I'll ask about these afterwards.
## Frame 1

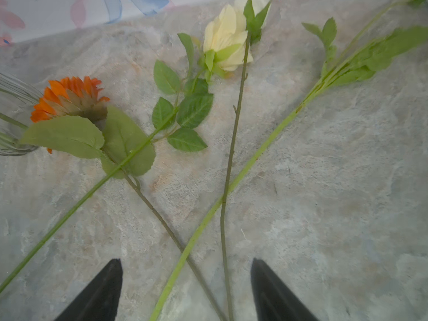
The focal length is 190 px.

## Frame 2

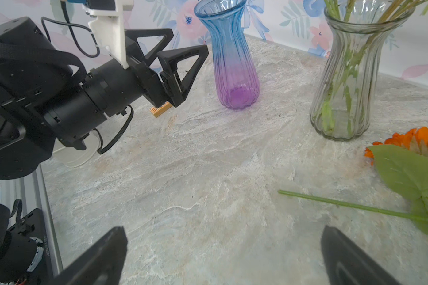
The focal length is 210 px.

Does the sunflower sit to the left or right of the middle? right
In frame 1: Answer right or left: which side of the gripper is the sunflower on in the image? left
